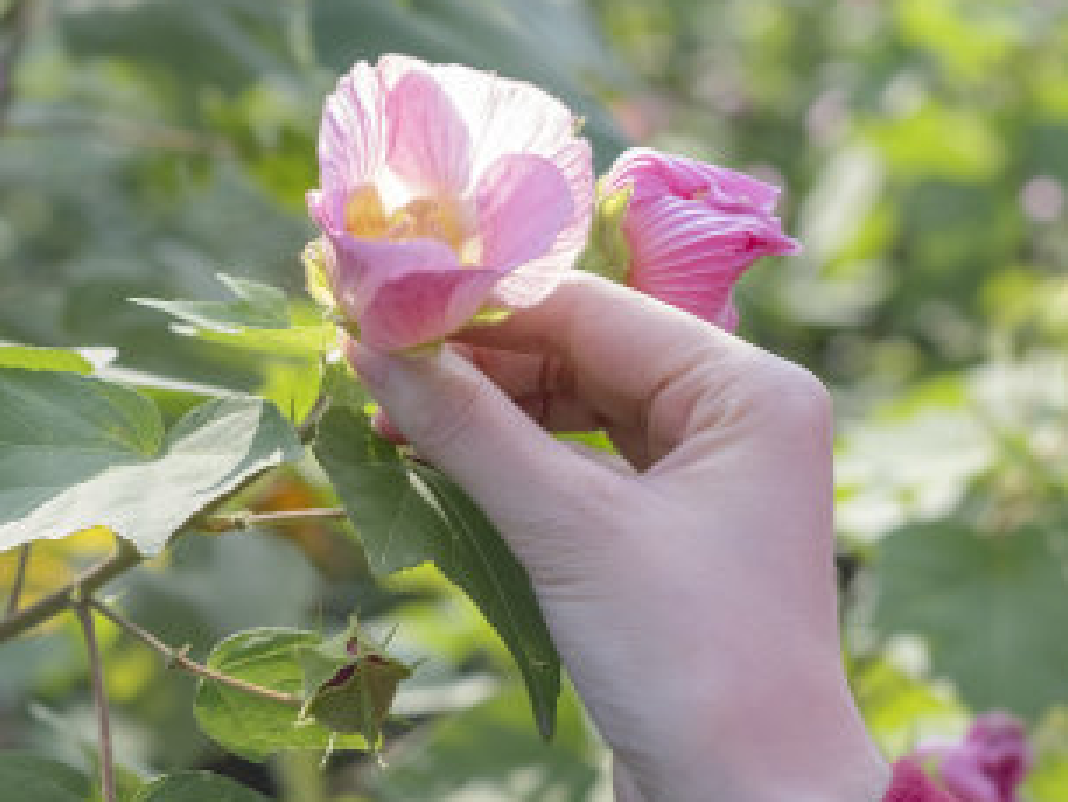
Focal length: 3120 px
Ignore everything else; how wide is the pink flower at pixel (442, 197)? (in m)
Around 0.054 m across.
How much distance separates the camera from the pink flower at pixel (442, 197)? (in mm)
The pink flower at pixel (442, 197) sits about 566 mm away.
